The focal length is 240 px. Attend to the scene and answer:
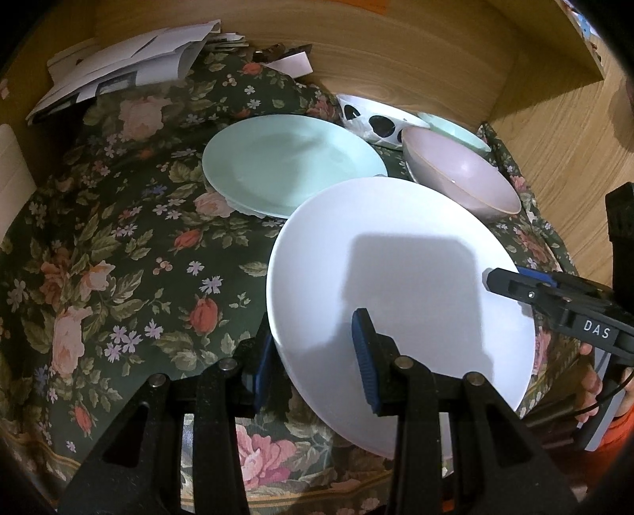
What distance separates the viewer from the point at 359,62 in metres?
0.301

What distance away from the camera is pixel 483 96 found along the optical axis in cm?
34.7

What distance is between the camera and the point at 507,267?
0.521ft

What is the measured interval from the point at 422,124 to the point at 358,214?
0.265m

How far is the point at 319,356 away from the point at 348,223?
9.0cm

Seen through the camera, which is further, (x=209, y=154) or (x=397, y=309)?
(x=209, y=154)

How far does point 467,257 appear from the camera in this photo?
6.75 inches

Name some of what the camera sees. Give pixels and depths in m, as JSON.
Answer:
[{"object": "floral tablecloth", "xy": [118, 246], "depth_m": 0.145}]

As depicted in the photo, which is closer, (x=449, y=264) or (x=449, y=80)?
(x=449, y=264)

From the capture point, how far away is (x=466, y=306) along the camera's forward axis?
151 millimetres

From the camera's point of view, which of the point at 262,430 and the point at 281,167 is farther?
the point at 281,167

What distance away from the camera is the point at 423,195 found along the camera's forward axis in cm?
18.0

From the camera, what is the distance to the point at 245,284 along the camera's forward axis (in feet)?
0.491

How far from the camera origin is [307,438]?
0.104 m

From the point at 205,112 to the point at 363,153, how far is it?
18.4 cm

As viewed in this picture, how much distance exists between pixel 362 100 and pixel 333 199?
292 mm

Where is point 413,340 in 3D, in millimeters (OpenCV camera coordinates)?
(59, 51, 133)

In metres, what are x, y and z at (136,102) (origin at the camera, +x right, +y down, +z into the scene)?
(-0.182, -0.154, 0.157)
